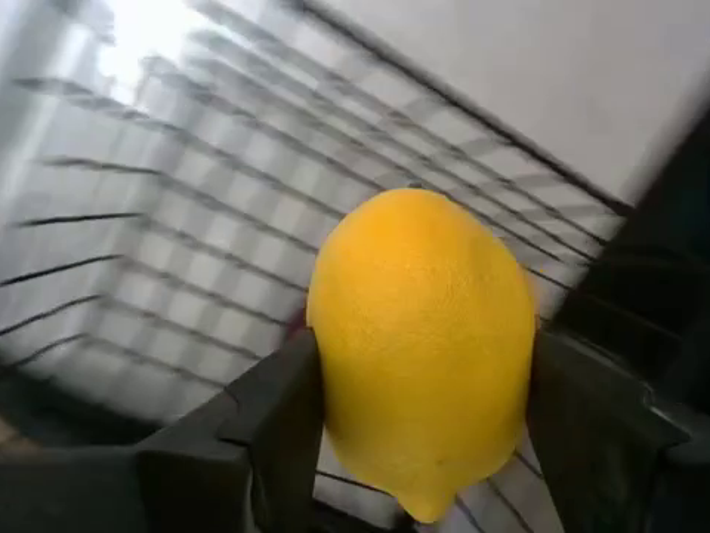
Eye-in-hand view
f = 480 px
Query: Which sits closer to the camera, the yellow lemon @ column 419, row 341 or the spot at pixel column 108, row 210, in this frame?
Result: the yellow lemon @ column 419, row 341
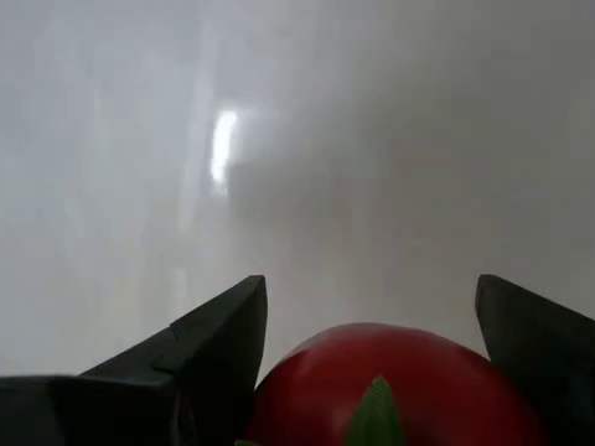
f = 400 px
Query: Which sits closer to the camera, the spot at pixel column 471, row 78 or the green leaf @ column 376, row 384, in this frame?
Result: the green leaf @ column 376, row 384
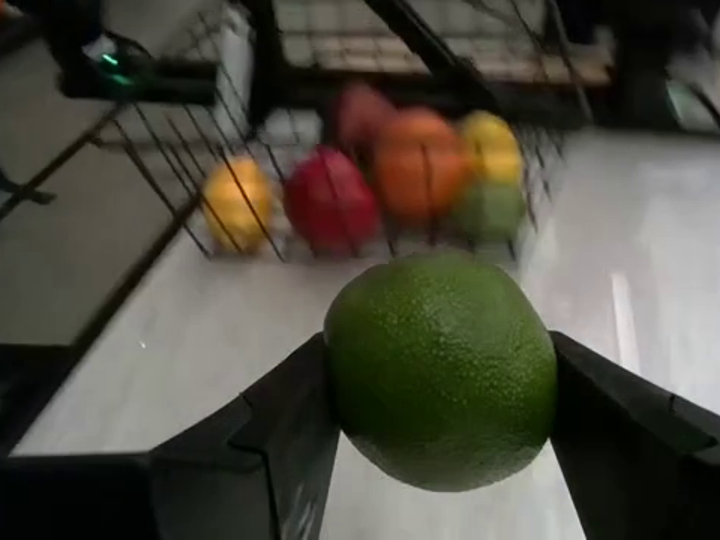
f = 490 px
Query: Which sits closer to the camera, the round green fruit @ column 443, row 368 or the spot at pixel column 602, row 119, in this frame?
Result: the round green fruit @ column 443, row 368
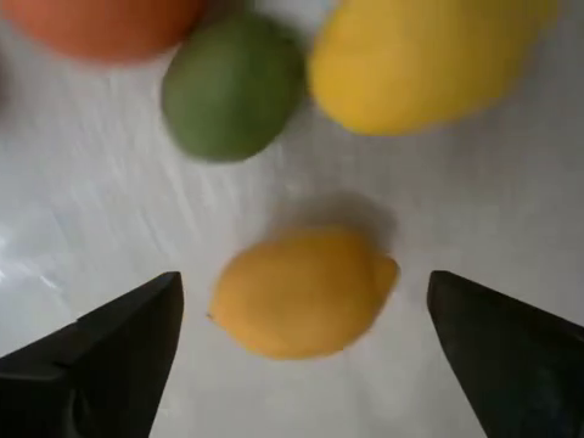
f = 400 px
Query: Which sits closer to the camera, the spot at pixel column 128, row 201 or the yellow-orange lemon @ column 301, row 292, in this frame?
Result: the yellow-orange lemon @ column 301, row 292
